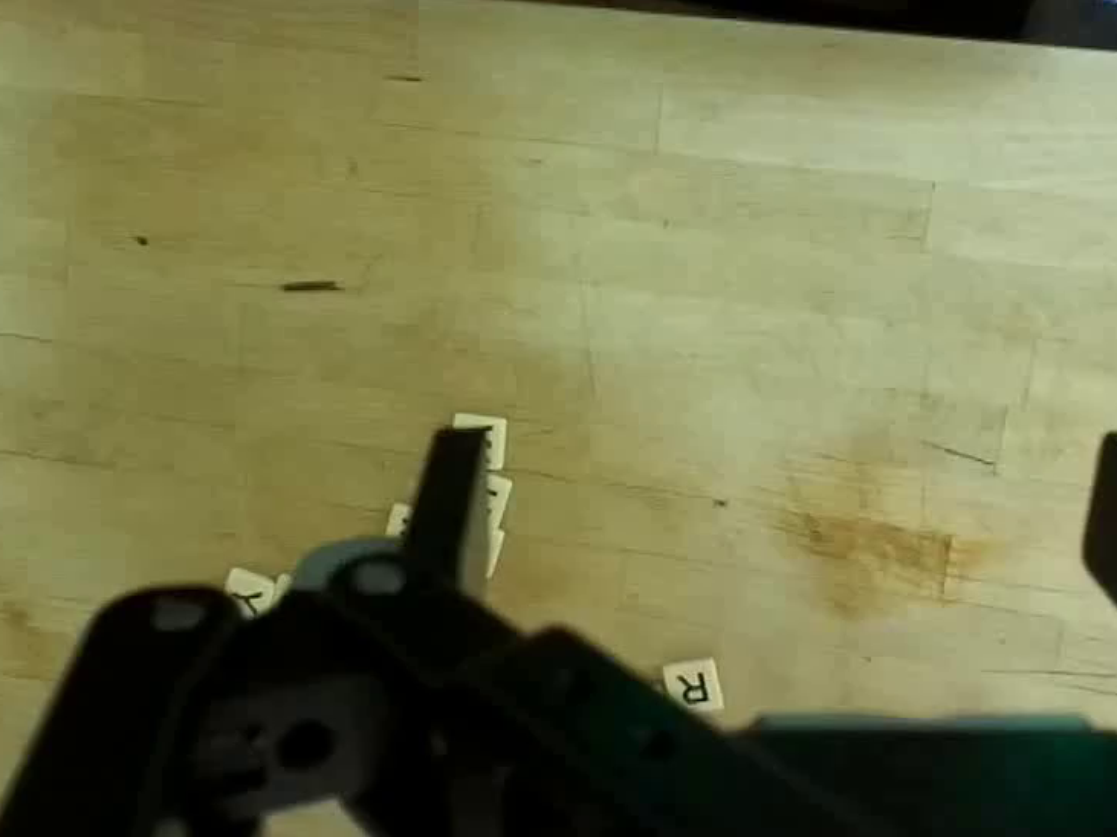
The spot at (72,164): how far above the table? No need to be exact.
0.00m
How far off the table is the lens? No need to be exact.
0.38m
